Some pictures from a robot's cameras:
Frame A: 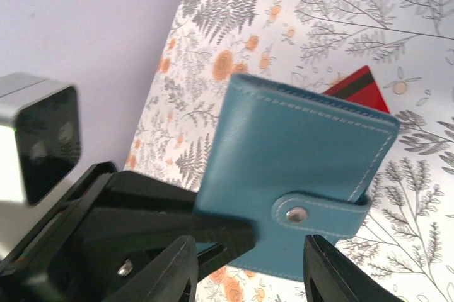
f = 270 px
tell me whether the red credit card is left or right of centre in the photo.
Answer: right
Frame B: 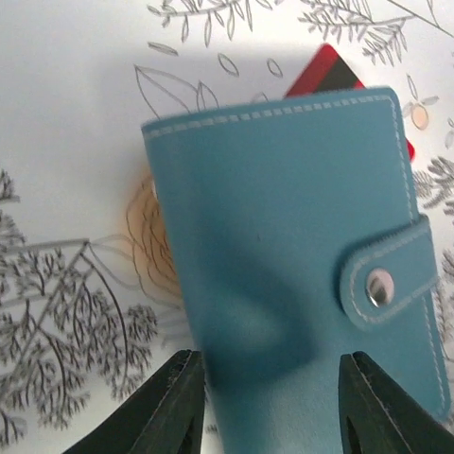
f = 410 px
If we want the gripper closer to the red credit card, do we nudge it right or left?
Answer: right
